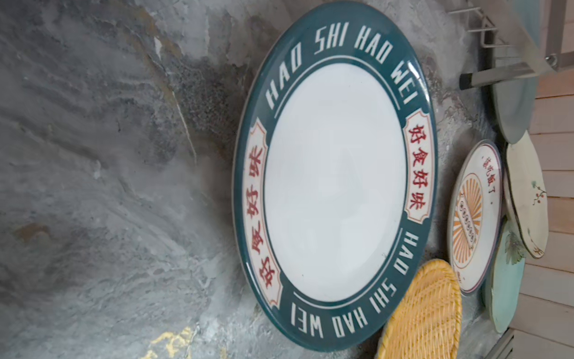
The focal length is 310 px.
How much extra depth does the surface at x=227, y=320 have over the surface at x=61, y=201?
approx. 4.5cm
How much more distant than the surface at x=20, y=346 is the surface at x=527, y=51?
approx. 12.2cm
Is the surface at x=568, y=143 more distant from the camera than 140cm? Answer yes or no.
no
